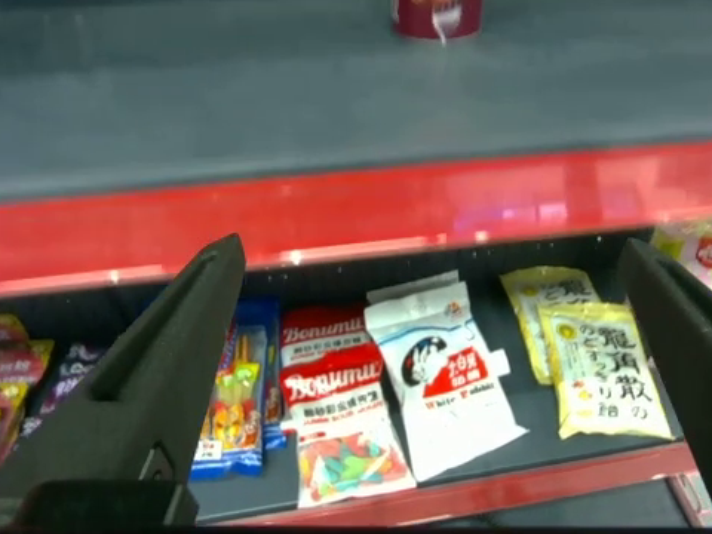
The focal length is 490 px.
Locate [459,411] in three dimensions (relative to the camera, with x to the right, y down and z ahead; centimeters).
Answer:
(12.2, 17.0, 55.8)

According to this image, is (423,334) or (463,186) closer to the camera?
(463,186)

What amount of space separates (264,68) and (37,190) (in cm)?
15.8

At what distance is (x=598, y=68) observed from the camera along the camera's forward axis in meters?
0.292

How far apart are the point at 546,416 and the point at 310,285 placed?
0.366 metres

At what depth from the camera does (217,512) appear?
52.8 centimetres

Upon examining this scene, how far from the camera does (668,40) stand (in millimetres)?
326

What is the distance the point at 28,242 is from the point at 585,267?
0.723 m

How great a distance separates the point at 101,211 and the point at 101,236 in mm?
11

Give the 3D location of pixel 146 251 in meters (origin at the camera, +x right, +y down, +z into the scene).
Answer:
(-0.094, -0.007, 0.229)

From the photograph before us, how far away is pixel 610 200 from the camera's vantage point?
0.749 ft

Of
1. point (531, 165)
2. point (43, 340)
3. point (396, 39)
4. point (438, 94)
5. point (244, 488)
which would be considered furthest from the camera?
point (43, 340)

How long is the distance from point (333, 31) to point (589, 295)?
0.517 meters

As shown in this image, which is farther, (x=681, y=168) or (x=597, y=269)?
(x=597, y=269)

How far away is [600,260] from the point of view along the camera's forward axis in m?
0.738

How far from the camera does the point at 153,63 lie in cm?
34.2

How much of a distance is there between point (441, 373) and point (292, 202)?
1.352ft

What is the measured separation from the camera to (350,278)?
0.716 metres

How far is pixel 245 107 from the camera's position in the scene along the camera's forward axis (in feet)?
0.918

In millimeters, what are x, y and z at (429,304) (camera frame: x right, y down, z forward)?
(99, 51, 639)

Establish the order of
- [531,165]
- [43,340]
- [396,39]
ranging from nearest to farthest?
[531,165]
[396,39]
[43,340]

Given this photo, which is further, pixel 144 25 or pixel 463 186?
pixel 144 25

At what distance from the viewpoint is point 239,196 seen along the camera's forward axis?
0.731ft
